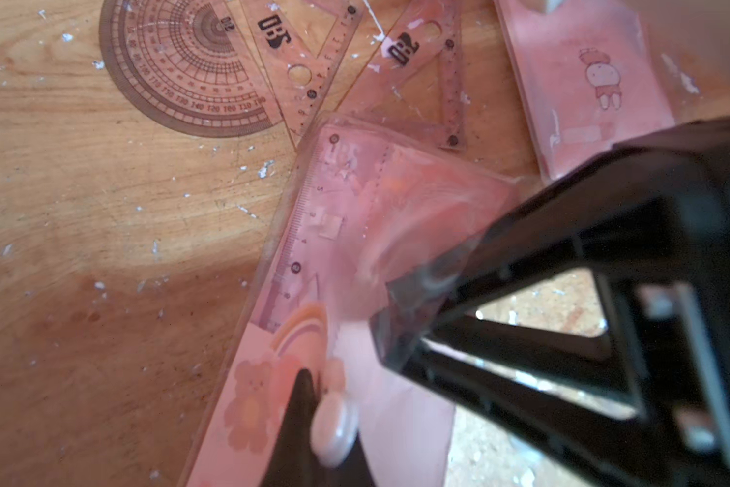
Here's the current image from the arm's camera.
1. Trimming the picture from its right side, which would disappear sooner: the white snap button at (x=332, y=429) or the brownish protractor?
The white snap button.
2. Turn the picture a full 360 degrees. Is the brownish protractor now to the left or right of the pink printed card at (x=580, y=76)?
Left.
3. Dragging both straight at the camera, does the white snap button at (x=332, y=429) reach it before the brownish protractor?
Yes.
4. If the pink printed card at (x=580, y=76) were spun around to face directly toward the set square, which side of the picture would it be facing, right or left?
Left.
5. If the set square and the white snap button at (x=332, y=429) swapped places, would the set square look bigger to the camera afterward?
Yes.
